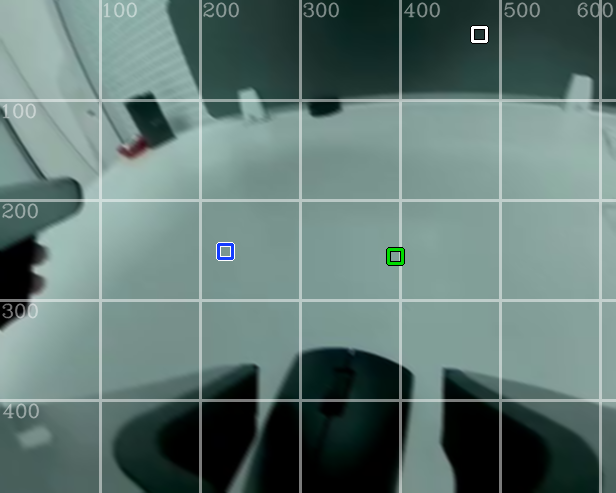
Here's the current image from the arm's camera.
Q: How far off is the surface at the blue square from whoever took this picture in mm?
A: 231mm.
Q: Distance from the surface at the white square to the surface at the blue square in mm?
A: 405mm.
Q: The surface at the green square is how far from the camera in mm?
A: 172mm.
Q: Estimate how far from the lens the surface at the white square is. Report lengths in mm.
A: 237mm.
